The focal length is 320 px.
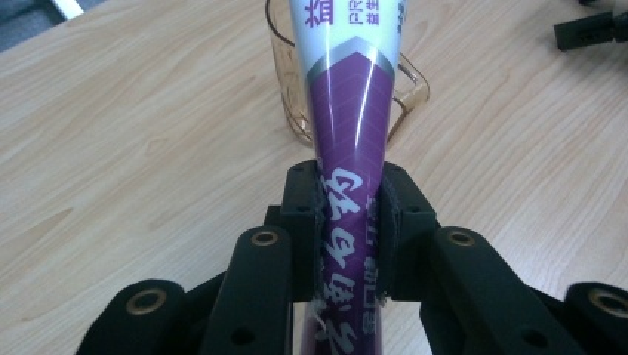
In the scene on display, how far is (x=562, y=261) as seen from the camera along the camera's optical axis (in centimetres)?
21.5

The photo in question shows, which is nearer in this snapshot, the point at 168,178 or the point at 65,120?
the point at 168,178

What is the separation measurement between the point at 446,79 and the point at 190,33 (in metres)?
0.246

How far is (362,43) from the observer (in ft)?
0.276

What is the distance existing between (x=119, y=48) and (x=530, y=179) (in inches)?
14.86

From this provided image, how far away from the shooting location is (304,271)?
0.080 meters

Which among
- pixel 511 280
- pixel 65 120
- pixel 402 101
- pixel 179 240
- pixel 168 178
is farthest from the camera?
pixel 65 120

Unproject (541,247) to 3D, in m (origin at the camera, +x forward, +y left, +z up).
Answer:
(0.219, -0.156, -0.048)

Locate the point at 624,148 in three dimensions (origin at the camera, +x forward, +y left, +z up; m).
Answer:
(0.251, -0.244, 0.023)

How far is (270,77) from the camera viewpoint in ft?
0.940

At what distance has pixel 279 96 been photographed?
277 millimetres

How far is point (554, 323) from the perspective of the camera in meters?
0.051

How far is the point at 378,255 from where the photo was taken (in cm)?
8.7

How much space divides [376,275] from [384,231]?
13 mm

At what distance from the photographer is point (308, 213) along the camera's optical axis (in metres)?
0.077

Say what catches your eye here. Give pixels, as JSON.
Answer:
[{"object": "clear amber glass mug", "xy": [286, 82]}]

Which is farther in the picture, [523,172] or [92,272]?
[523,172]

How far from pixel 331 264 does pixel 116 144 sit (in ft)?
0.797
